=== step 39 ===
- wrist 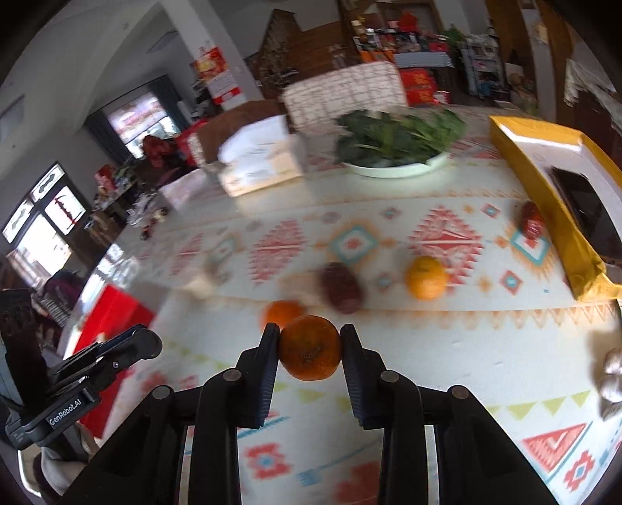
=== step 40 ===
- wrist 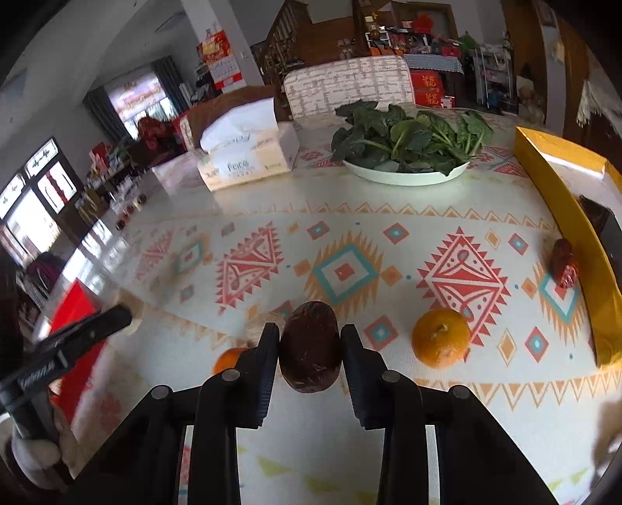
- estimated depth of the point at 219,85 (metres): 1.884
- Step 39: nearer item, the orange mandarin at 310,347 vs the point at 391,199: orange mandarin at 310,347
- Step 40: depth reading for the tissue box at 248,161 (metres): 0.296
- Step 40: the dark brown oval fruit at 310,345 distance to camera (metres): 0.113
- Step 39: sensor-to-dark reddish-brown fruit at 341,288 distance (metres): 0.174
